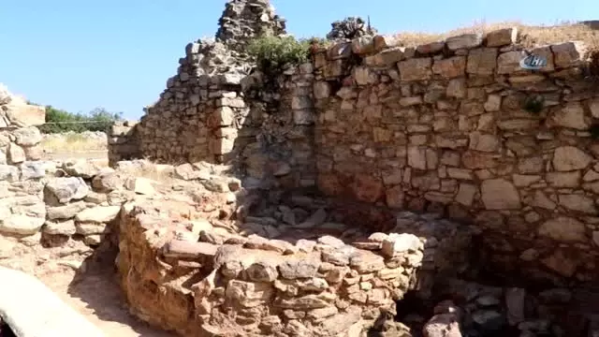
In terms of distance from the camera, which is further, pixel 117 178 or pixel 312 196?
pixel 312 196

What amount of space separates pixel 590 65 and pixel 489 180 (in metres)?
1.54

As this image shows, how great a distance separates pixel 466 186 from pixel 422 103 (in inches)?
46.0

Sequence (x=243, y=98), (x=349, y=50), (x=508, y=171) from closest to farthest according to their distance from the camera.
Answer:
(x=508, y=171) < (x=349, y=50) < (x=243, y=98)

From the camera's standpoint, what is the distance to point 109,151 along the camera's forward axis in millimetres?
12438

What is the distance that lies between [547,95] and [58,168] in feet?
18.5

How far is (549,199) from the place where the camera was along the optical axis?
5215 mm

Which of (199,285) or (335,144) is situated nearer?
(199,285)

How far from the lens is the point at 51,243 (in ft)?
18.5

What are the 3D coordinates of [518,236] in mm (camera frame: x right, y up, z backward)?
(2412, -749, -5488)

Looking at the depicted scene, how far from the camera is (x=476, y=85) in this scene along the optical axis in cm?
568

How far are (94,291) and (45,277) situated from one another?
1.85ft

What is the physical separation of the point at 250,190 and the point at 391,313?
11.0ft

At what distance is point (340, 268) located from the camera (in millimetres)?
4230

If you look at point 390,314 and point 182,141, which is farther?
point 182,141

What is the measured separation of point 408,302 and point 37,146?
453 cm

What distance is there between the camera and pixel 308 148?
807 cm

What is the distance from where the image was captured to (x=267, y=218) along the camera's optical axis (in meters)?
7.05

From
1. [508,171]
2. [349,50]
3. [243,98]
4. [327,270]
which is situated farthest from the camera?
[243,98]

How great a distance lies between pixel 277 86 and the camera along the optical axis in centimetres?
851

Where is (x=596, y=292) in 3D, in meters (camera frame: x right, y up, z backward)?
(2.93, -1.22, -4.89)

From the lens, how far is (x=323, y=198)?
25.5 feet

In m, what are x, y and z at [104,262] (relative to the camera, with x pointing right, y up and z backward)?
(-2.32, -1.12, -5.90)
